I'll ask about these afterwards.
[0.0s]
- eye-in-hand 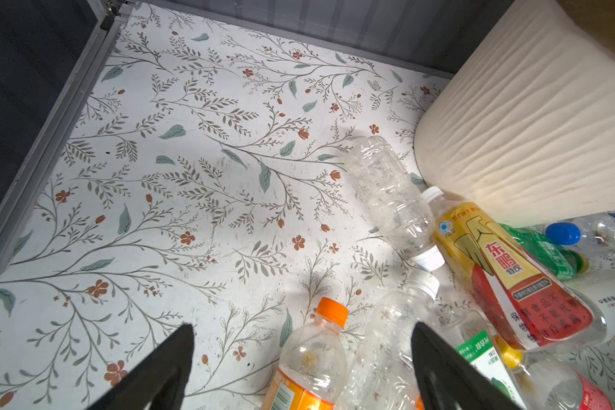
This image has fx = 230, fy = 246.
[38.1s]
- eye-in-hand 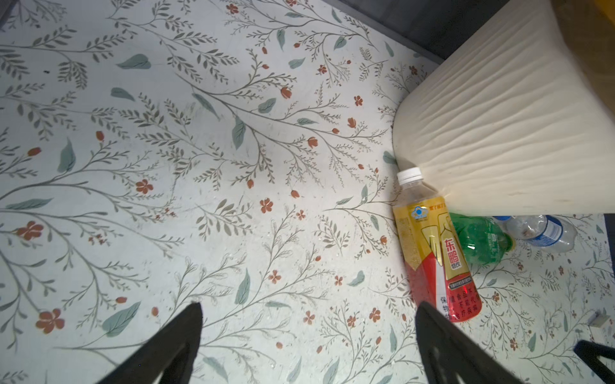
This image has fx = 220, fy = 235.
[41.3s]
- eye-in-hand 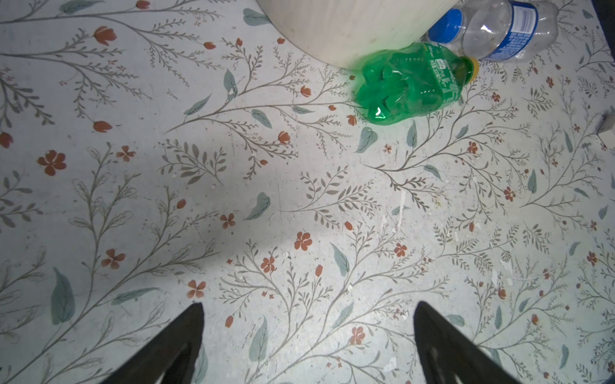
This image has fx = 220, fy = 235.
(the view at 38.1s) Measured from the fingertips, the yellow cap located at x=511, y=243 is 431 millimetres away.
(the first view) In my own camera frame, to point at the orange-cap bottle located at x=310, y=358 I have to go down.
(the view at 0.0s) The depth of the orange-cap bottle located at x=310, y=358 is 203 millimetres.
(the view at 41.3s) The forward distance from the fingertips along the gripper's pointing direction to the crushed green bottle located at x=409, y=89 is 155 millimetres.
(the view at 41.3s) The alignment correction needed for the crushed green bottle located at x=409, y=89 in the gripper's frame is 97 millimetres right and 77 millimetres up.
